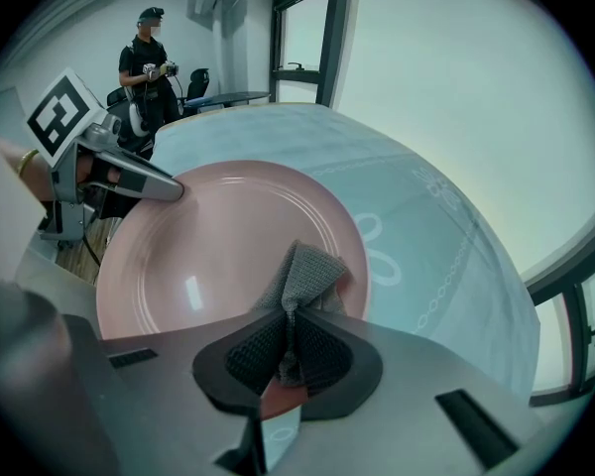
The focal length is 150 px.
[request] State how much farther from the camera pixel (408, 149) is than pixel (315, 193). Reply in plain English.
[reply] Pixel (408, 149) is farther by 234mm.
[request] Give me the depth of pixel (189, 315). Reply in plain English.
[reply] 110mm from the camera.
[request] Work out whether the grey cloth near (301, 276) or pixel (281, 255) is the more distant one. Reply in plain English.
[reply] Pixel (281, 255) lies farther out.
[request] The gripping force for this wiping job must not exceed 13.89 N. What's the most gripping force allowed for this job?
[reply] The gripping force may be at most 13.89 N.
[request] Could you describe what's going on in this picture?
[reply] A gripper in the foreground is pinching a grey cloth against a pink plate, while another hand-held gripper with a black and white square marker holds the plate's edge. In the background, a person in dark clothes stands in a bright room with large windows.
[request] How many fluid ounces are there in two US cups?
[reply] 16 US fluid ounces
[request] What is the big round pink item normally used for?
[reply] It looks like a plate, which is normally used for serving or holding food.
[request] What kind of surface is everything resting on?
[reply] It is a table covered with a pale blue cloth that has a white pattern on it.
